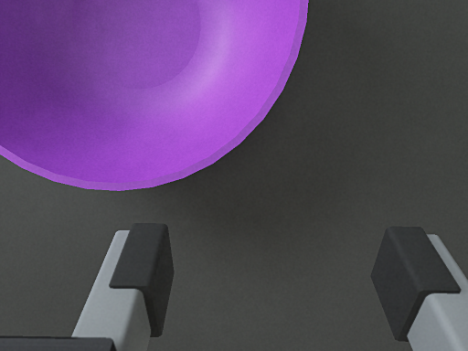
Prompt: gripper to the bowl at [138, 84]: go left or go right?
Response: left

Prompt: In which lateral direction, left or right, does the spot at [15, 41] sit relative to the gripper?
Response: left

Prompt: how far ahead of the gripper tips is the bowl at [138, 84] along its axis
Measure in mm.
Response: 94 millimetres

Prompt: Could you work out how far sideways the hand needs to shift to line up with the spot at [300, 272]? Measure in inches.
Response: right by 0.9 inches

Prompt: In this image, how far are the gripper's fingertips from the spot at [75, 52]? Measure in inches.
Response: 5.3 inches

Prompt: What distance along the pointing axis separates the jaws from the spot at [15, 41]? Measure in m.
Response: 0.090 metres

